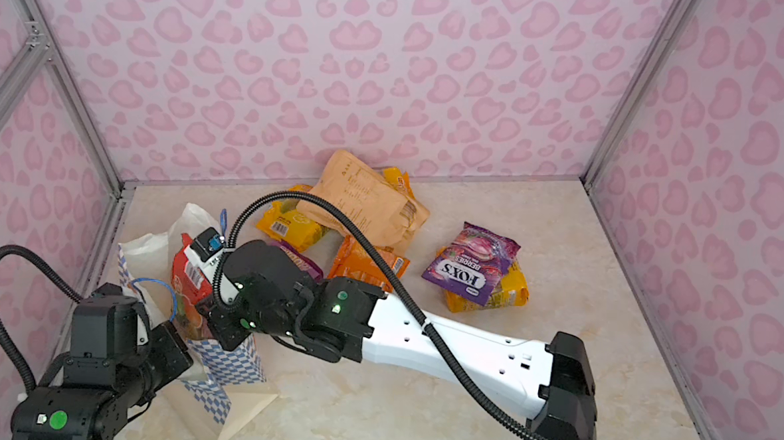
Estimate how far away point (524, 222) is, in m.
1.164
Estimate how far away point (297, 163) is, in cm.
120.6
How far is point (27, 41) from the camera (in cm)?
90.8
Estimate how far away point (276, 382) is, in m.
0.908
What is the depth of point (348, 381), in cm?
91.1
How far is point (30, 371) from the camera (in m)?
0.488
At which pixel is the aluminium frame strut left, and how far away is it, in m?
(6, 92), 0.818 m
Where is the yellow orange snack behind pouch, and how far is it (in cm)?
(393, 172), 119.8 cm
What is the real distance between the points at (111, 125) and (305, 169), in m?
0.450
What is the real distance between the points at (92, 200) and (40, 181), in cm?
20.6
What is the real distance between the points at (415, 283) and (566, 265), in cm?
33.5
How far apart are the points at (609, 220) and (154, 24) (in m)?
1.112
